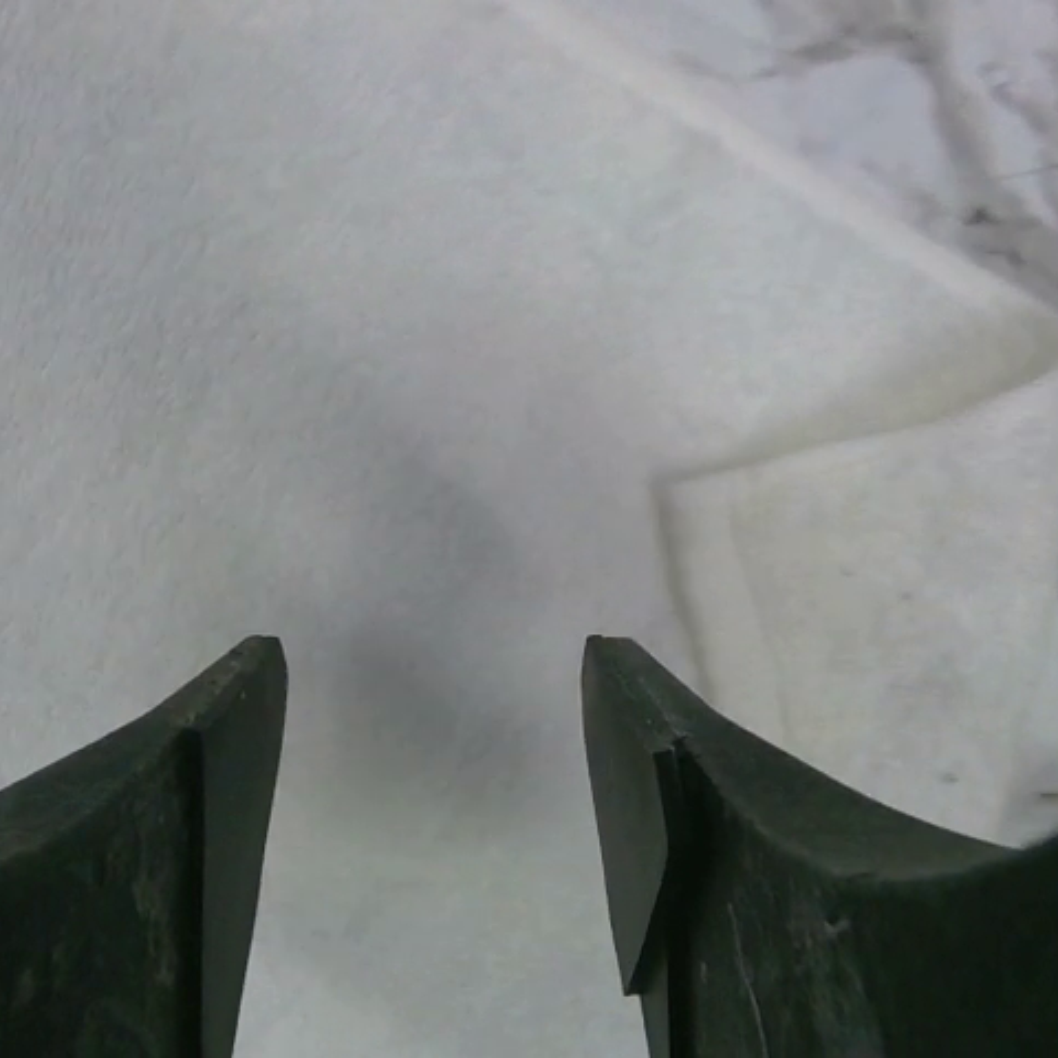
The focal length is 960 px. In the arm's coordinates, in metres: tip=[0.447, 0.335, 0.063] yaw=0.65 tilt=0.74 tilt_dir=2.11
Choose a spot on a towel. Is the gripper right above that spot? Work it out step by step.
Towel: pixel (126, 331)
Where the gripper would land: (424, 602)
Gap right in the image ≈ -0.053 m
Gap up in the image ≈ 0.052 m
Image right, in the arm's axes = (cos(yaw), sin(yaw)) = (cos(0.65), sin(0.65)) = (0.796, 0.605)
Image up, in the arm's axes = (-sin(yaw), cos(yaw)) = (-0.605, 0.796)
Move = gap right × image right + gap up × image up = -0.053 × (0.796, 0.605) + 0.052 × (-0.605, 0.796) = (-0.074, 0.009) m
New position = tip + move = (0.447, 0.335) + (-0.074, 0.009) = (0.373, 0.344) m
Distance to move = √((-0.074)² + 0.009²) = 0.075 m
Lined up (within 0.02 m)? 0.075 ≥ 0.02, so no
